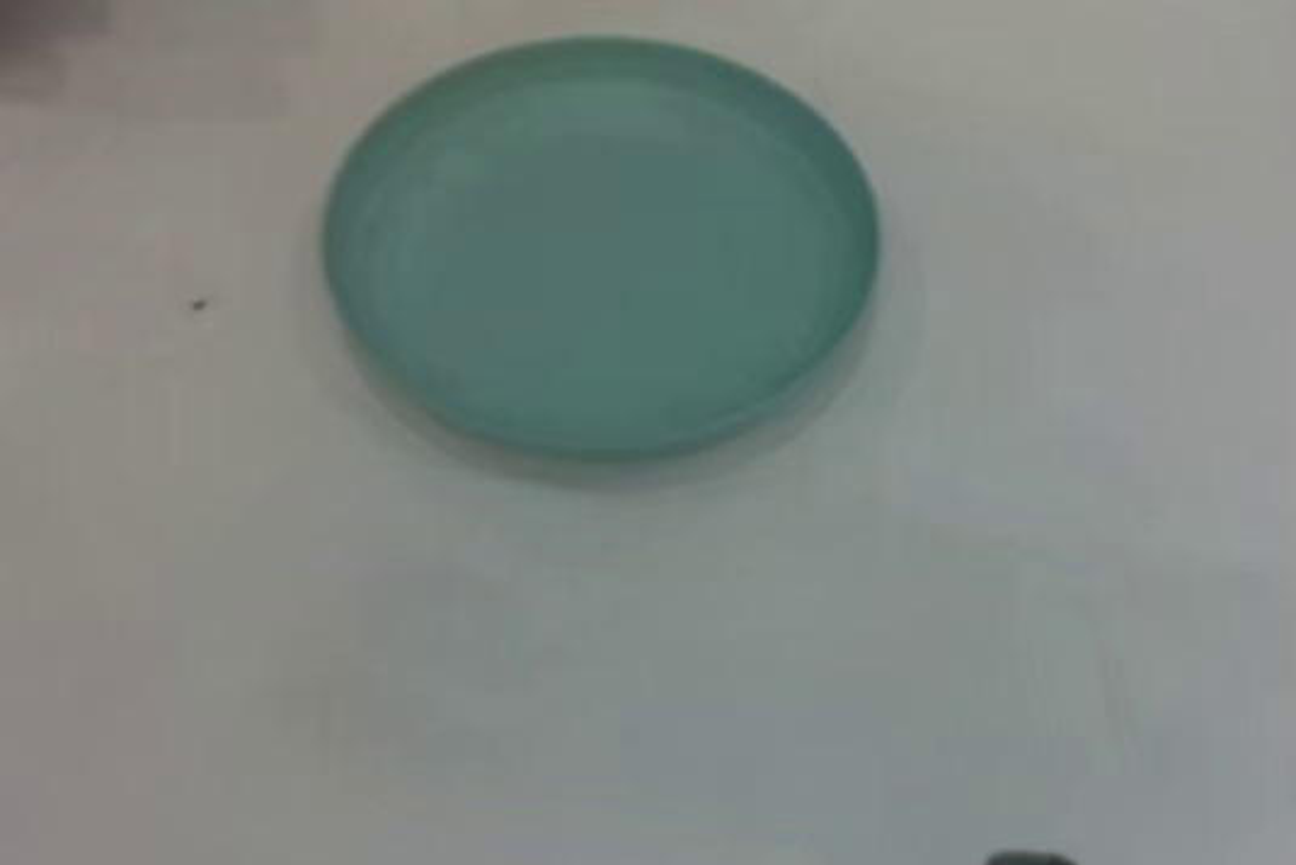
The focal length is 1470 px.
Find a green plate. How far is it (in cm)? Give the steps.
Pixel: (599, 248)
Opposite edges: (325, 248), (878, 248)
Span in pixels = 878 - 325 = 553 px
Physical span ≈ 20.5 cm
Depth = focal length * physical span / span in pixels = 1470 * 20.5 / 553 = 54.5 cm
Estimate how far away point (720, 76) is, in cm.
59.9
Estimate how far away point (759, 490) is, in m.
0.516
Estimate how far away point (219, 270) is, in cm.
54.9
